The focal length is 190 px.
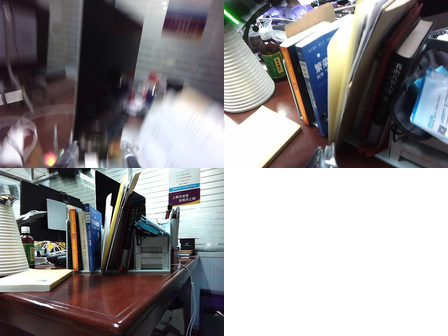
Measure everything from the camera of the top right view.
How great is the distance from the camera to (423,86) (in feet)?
0.889

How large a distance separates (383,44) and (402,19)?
6.6 centimetres

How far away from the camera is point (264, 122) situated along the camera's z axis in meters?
0.493

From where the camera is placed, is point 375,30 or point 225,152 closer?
point 375,30

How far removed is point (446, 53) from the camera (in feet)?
1.148

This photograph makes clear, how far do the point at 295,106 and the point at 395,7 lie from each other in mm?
435

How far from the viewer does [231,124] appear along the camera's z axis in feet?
1.688

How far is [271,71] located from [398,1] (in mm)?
527

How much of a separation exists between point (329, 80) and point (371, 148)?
0.661 ft

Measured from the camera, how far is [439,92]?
0.270 m

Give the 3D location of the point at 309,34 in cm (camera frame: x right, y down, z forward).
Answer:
(-5.4, -10.3, 39.1)

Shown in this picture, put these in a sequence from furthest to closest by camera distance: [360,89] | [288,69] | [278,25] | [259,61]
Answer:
1. [278,25]
2. [259,61]
3. [288,69]
4. [360,89]

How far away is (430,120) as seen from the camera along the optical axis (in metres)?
0.250

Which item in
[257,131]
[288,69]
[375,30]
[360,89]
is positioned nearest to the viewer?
[375,30]

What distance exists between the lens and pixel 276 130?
0.468 meters

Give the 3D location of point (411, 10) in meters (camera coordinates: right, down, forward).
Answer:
(0.134, -0.129, 0.328)

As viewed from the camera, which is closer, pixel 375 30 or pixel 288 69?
pixel 375 30

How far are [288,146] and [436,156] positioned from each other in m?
0.308

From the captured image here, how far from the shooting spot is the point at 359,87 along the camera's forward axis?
304 mm

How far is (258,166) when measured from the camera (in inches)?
15.79

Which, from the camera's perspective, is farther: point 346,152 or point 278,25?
point 278,25

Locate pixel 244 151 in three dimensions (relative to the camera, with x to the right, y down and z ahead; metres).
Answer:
(-0.203, 0.149, 0.431)

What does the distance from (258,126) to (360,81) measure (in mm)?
321
